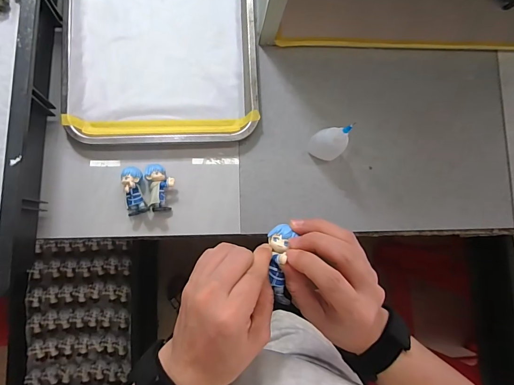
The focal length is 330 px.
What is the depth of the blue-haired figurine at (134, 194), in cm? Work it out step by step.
Edge pixels: (129, 166), (138, 215)
Physical span ≈ 6.5 cm
Apparent span = √((138 - 129)² + (215 - 166)²) = 50 px
Distance = focal length × physical span / apparent span = 330 × 6.5 / 50 = 42.9 cm
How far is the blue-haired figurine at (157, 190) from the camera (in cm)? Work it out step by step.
Edge pixels: (156, 163), (164, 211)
Physical span ≈ 6.5 cm
Apparent span = √((164 - 156)² + (211 - 163)²) = 49 px
Distance = focal length × physical span / apparent span = 330 × 6.5 / 49 = 43.8 cm
